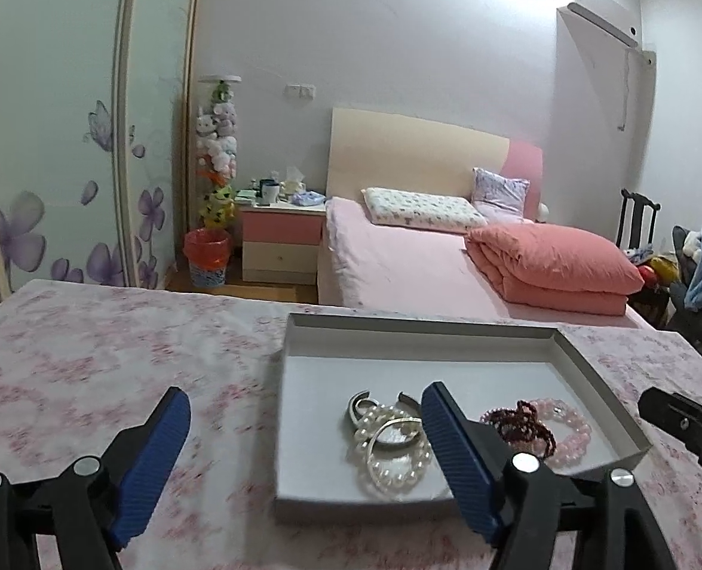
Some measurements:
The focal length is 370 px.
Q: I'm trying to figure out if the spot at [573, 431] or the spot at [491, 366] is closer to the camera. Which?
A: the spot at [573, 431]
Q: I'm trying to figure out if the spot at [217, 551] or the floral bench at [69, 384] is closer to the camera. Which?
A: the spot at [217, 551]
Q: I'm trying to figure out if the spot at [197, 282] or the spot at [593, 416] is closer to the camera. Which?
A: the spot at [593, 416]
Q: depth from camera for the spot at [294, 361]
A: approx. 34 centimeters
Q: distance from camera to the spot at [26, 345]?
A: approx. 28 centimeters
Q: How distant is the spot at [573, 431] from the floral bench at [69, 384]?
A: approx. 47 centimeters
